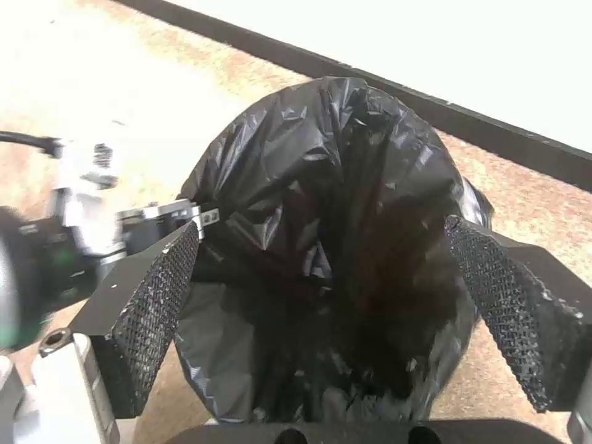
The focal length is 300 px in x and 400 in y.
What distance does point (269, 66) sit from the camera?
2.430 feet

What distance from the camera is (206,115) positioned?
28.23 inches

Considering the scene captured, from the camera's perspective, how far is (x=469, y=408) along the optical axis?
41.6 centimetres

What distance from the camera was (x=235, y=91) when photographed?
28.80 inches
